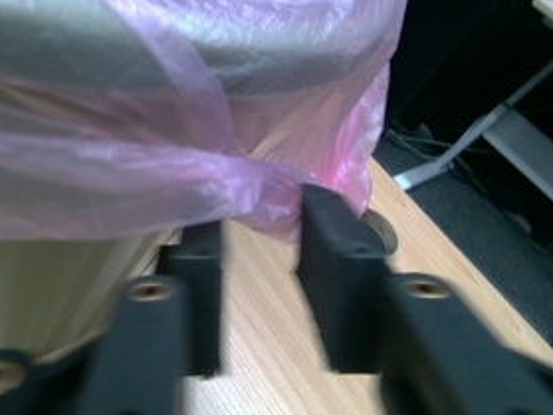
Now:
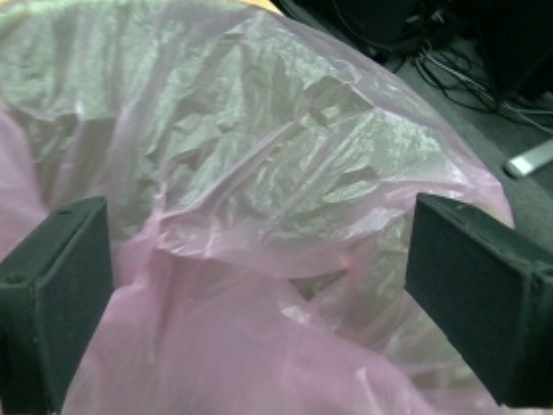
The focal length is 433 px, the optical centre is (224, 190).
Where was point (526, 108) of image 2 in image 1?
[406, 135]
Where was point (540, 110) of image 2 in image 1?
[417, 138]
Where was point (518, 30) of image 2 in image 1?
[400, 64]
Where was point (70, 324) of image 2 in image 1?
on the gripper
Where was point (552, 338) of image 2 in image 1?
on the gripper
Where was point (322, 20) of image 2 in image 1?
hidden
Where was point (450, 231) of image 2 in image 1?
on the gripper
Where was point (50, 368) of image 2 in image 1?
on the gripper
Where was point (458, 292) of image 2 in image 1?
on the gripper
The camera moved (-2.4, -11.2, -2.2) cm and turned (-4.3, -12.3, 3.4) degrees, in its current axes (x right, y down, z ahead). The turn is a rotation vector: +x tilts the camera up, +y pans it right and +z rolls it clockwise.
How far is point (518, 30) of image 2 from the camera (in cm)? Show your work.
Match in image 1: (400, 64)
Lens distortion: small
Without the rotation = (400, 64) rotated by (4.3, 12.3, -3.4) degrees = (517, -5)
Shift in y = -5 − 30 = -35 px
Pixels from centre = -5 − 190 = -195 px
Depth = (focal length × move down − pixels from centre × move ahead) / shift = (433 × (-11.2) − (-195) × (-2.2)) / (-35) = (-4849.6 − 429) / (-35) = -5278.6 / (-35) = 150.8 cm
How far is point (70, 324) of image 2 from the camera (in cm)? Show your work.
Match in image 1: it moves with the camera, so can't triangulate
Estimated depth ≈ 7.5 cm
